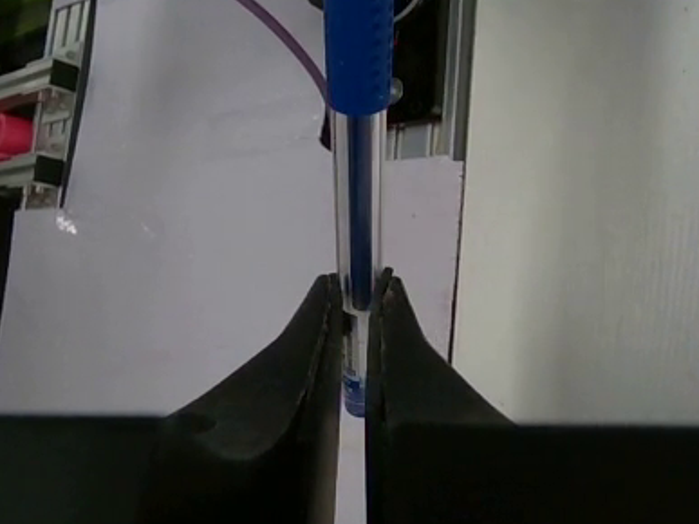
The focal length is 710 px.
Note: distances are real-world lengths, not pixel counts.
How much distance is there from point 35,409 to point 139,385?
0.185 m

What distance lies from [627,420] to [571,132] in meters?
0.162

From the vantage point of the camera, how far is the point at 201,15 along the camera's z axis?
2.168ft

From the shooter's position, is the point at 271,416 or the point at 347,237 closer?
the point at 271,416

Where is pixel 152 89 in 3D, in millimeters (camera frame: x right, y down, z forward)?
(-193, -171, 700)

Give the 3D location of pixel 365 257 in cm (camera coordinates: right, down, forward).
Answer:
(0.3, -0.1, 12.6)

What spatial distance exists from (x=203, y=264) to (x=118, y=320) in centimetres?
12.9

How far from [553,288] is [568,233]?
1.25 inches

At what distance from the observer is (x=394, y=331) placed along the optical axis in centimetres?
11.0

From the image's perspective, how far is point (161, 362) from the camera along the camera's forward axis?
0.627 meters

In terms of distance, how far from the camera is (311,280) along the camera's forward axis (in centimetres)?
52.0

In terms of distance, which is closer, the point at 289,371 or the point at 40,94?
the point at 289,371

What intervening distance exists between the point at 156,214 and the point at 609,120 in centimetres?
42.9

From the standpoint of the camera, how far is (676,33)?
14.42 inches

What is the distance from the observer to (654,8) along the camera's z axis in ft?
1.231

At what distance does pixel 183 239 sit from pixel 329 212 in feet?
0.576

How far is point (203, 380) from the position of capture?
58.7cm

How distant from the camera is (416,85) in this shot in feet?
1.546

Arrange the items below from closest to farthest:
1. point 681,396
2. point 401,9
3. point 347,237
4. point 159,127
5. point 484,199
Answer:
point 347,237 → point 681,396 → point 484,199 → point 401,9 → point 159,127

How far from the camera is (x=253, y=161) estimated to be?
582 millimetres

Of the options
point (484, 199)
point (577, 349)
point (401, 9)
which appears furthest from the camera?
point (401, 9)

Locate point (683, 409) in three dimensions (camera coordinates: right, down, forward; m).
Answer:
(0.166, 0.073, 0.345)

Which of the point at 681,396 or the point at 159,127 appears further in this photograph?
the point at 159,127
